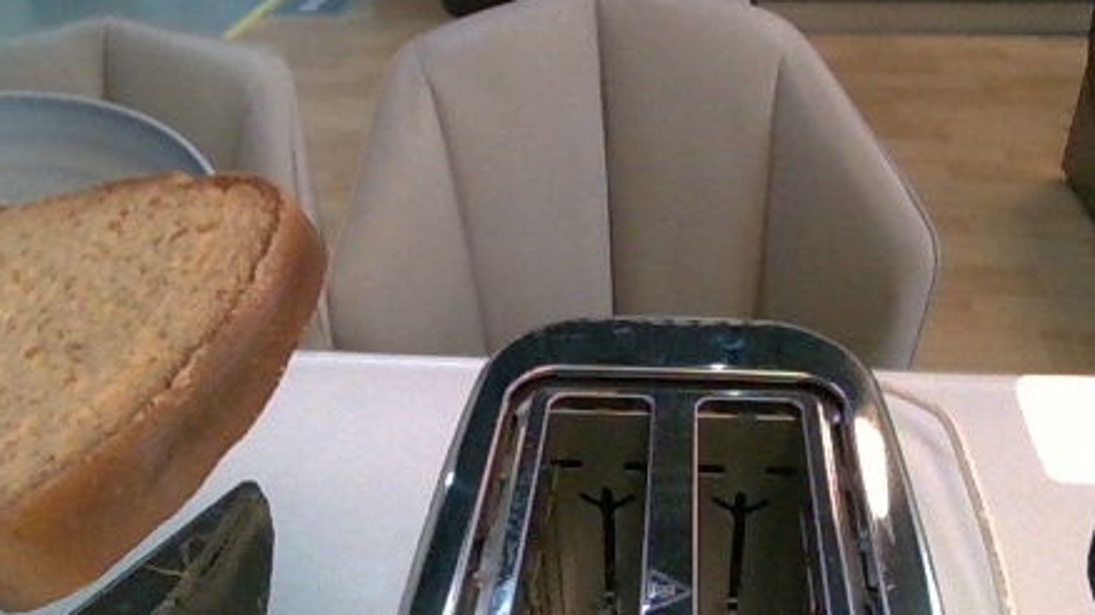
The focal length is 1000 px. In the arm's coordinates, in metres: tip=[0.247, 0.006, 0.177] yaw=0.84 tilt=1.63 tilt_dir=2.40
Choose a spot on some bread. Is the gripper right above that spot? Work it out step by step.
Bread: at (36, 381)
Where the gripper would land: below the image
Error right in the image: about -0.117 m
Error up in the image: about 0.084 m
Image right, in the arm's axes = (cos(yaw), sin(yaw)) = (cos(0.84), sin(0.84)) = (0.667, 0.745)
Image up, in the arm's axes = (-sin(yaw), cos(yaw)) = (-0.745, 0.667)
Move = error right * image right + error up * image up = -0.117 * (0.667, 0.745) + 0.084 * (-0.745, 0.667) = (-0.141, -0.031) m
Goal = tip + move = (0.247, 0.006) + (-0.141, -0.031) = (0.106, -0.025) m
Distance to move = sqrt((-0.141)^2 + (-0.031)^2) = 0.144 m
Lined up (within 0.02 m)? 0.144 >= 0.02, so no
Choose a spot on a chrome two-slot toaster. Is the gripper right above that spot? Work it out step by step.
Chrome two-slot toaster: at (663, 601)
Where the gripper would land: below the image
Error right in the image: about 0.007 m
Error up in the image: about 0.134 m
Image right, in the arm's axes = (cos(yaw), sin(yaw)) = (cos(0.84), sin(0.84)) = (0.667, 0.745)
Image up, in the arm's axes = (-sin(yaw), cos(yaw)) = (-0.745, 0.667)
Move = error right * image right + error up * image up = 0.007 * (0.667, 0.745) + 0.134 * (-0.745, 0.667) = (-0.095, 0.095) m
Goal = tip + move = (0.247, 0.006) + (-0.095, 0.095) = (0.152, 0.101) m
Distance to move = sqrt((-0.095)^2 + 0.095^2) = 0.134 m
Lined up (within 0.02 m)? 0.134 >= 0.02, so no
